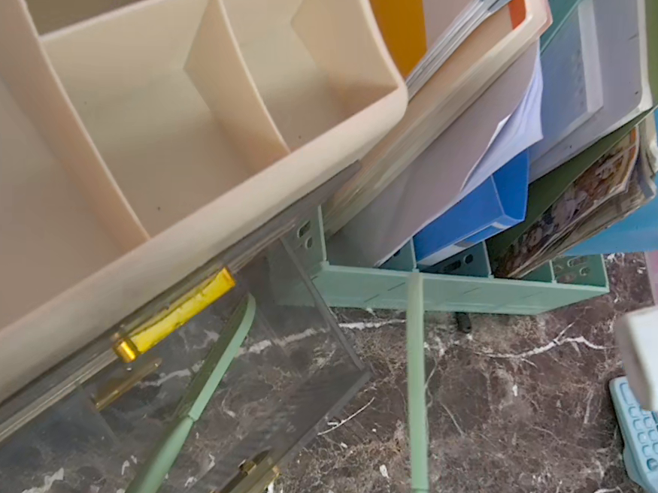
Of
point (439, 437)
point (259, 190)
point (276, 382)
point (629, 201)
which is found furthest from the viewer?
point (439, 437)

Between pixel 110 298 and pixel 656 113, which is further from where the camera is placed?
pixel 656 113

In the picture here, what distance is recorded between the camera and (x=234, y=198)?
5.60 inches

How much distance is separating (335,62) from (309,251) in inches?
7.30

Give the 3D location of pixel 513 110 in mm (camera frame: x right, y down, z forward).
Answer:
(79, -53, 234)

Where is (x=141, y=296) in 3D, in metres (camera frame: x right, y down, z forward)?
(-0.051, 0.013, 0.133)

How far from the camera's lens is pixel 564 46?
1.262 ft

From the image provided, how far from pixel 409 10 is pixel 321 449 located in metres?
0.300

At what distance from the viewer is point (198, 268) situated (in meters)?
0.159

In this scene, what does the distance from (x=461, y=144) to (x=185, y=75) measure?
0.523ft

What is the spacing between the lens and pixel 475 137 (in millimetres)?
268

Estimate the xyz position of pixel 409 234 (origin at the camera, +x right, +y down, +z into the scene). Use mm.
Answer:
(49, -5, 328)

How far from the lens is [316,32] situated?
0.200 metres

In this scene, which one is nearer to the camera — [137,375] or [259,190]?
[259,190]

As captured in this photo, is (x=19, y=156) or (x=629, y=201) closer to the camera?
(x=19, y=156)

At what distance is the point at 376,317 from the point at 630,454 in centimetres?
36.4

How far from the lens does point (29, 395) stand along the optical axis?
125 mm

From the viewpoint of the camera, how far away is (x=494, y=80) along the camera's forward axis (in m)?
0.268

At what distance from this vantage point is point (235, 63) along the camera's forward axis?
0.519 feet

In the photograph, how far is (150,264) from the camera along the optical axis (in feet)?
0.415

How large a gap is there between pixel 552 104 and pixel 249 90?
29.1 centimetres

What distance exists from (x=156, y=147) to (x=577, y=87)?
12.09 inches

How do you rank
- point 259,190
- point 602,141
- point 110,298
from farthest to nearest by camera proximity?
point 602,141 > point 259,190 > point 110,298
